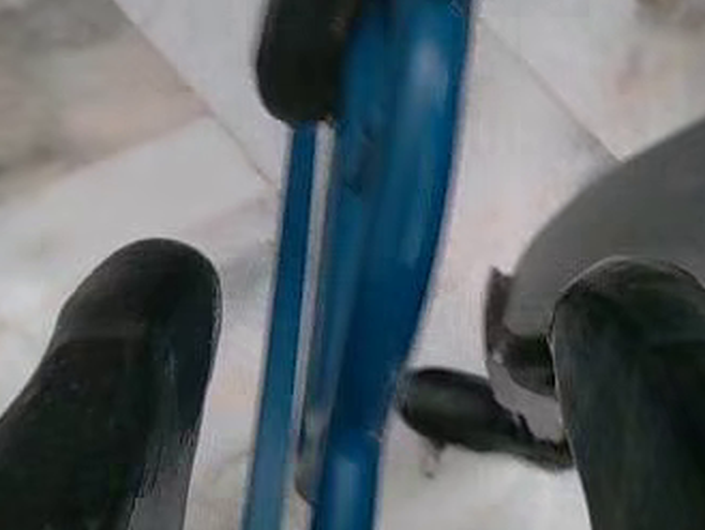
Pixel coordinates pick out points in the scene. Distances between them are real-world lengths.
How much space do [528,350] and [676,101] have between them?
595mm

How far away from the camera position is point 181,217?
0.87 m

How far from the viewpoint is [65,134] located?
88.8 centimetres

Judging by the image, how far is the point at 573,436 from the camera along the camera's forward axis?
10.3 cm

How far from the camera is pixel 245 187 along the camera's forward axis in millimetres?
885

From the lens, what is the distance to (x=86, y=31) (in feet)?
3.05

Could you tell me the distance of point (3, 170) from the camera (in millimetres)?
868

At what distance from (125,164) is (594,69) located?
0.52 metres

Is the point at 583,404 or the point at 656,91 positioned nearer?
the point at 583,404

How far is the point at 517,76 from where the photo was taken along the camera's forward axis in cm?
95.4

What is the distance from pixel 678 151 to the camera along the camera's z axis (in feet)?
1.12

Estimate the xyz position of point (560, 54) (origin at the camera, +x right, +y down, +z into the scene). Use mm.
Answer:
(230, -234, 967)

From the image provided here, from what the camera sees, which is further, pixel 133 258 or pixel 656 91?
pixel 656 91

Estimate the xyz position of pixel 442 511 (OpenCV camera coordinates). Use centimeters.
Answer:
(8.0, 22.0, 77.7)

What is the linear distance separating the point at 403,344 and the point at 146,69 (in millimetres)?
848

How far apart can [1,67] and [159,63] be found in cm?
17.0

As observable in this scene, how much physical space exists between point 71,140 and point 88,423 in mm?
877

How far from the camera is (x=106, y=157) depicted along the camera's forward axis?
883mm

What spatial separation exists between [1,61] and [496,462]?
2.160 feet

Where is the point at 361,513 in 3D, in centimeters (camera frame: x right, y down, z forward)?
(0.1, 4.1, 14.4)
